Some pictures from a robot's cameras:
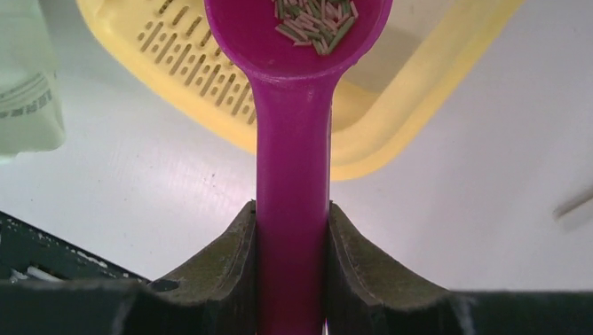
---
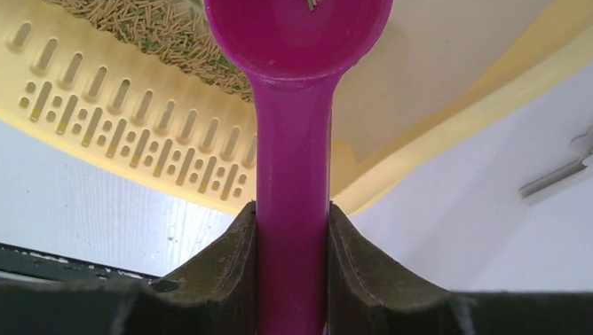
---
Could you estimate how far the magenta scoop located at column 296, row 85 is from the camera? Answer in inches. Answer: 4.2
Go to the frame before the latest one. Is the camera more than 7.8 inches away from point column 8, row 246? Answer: Yes.
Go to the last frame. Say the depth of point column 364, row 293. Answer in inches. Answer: 2.6
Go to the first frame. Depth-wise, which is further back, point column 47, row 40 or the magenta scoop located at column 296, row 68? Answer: point column 47, row 40
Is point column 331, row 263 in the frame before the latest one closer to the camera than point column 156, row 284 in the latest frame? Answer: No.
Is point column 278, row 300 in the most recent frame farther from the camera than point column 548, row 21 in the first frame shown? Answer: No.
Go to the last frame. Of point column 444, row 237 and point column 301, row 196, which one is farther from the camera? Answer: point column 444, row 237
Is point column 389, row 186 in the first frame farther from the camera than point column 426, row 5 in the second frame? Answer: Yes.
